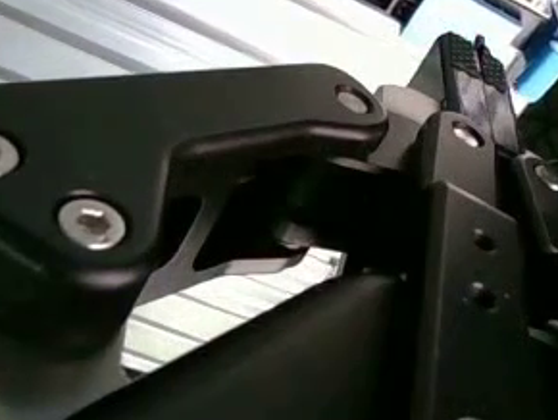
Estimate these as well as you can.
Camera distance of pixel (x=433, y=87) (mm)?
147 millimeters
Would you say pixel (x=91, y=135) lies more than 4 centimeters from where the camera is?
yes
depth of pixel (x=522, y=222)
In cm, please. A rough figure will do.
11 centimeters
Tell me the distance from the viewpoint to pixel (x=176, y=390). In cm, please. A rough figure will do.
7 centimeters
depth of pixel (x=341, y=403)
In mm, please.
75 millimeters
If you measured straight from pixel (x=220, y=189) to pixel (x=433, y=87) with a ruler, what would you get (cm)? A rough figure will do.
6 centimeters
